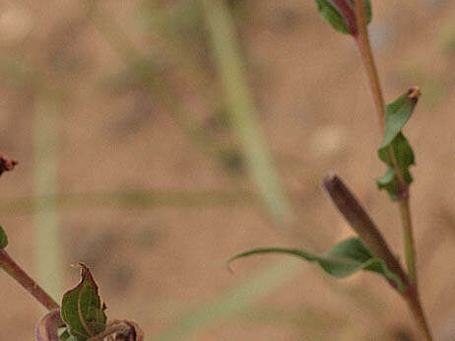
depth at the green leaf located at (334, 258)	31 cm.
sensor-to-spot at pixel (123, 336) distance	27 cm.
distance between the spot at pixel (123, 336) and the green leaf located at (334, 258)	5 cm.
